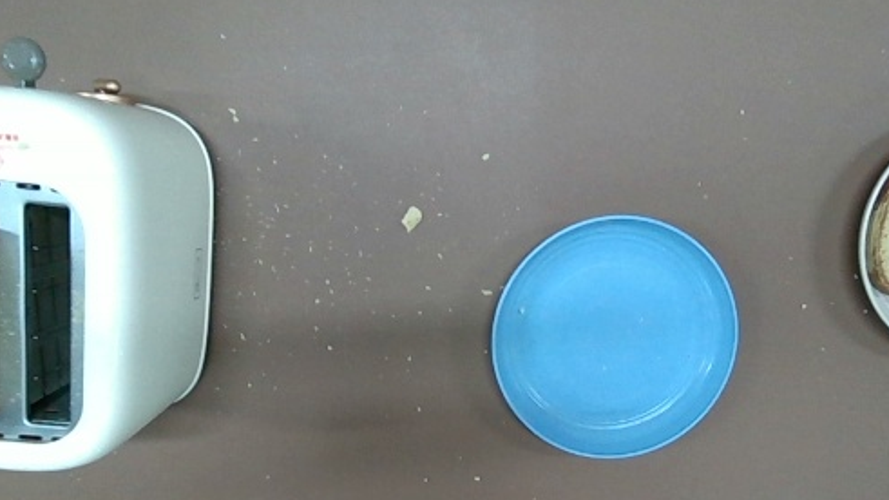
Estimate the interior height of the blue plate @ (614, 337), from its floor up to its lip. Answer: 1.6 centimetres
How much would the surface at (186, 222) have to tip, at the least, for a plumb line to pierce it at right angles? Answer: 90 deg
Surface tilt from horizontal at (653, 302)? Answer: 3 deg
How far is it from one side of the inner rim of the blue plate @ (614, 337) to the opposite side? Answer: 18.6 centimetres
